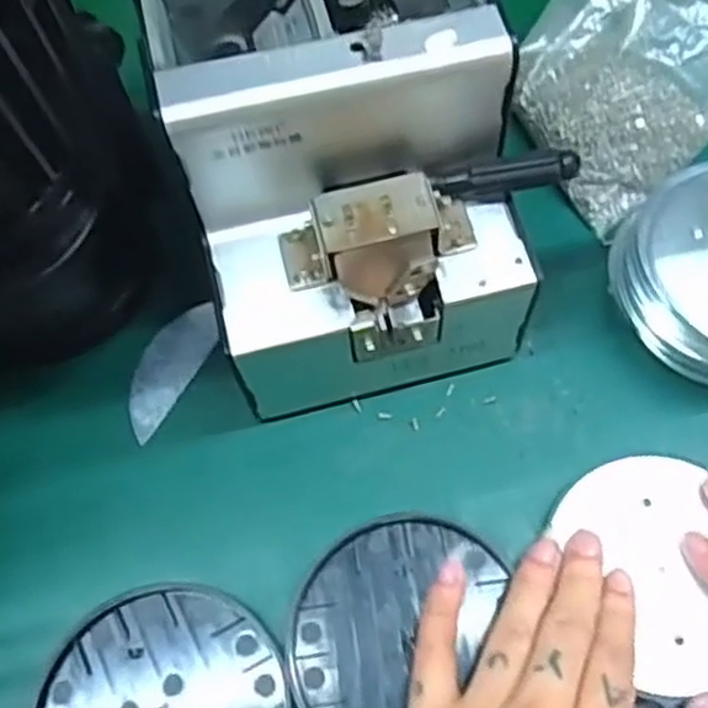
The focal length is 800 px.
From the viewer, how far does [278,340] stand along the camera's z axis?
0.307 meters

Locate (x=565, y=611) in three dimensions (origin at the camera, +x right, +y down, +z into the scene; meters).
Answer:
(0.081, 0.098, 0.304)

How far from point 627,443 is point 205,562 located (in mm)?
195

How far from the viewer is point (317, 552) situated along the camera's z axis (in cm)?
35.4

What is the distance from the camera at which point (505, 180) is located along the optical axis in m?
0.313

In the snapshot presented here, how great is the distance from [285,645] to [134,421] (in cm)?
12.2

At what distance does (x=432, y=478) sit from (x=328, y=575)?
0.062 metres

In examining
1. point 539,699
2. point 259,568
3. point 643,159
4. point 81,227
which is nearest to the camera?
point 539,699

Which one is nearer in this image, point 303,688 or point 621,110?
point 303,688

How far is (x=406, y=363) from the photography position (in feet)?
1.164

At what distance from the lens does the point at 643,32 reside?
38.1cm

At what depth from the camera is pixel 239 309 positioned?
1.021 feet

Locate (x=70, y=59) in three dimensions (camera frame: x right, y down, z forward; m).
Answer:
(-0.089, -0.093, 0.258)

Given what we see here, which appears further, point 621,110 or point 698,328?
point 621,110

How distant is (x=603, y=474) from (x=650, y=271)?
9.1 cm

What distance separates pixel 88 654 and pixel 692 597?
0.817 feet

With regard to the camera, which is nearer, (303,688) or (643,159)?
(303,688)

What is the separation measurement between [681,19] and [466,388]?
21.2cm

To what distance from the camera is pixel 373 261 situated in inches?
11.94

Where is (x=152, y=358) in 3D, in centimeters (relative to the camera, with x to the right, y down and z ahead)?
(-9.5, 0.2, 38.8)

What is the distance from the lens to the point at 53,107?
254 mm

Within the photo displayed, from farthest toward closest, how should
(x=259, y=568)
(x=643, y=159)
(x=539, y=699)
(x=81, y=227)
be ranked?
(x=643, y=159), (x=259, y=568), (x=81, y=227), (x=539, y=699)

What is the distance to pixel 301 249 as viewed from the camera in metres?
0.316
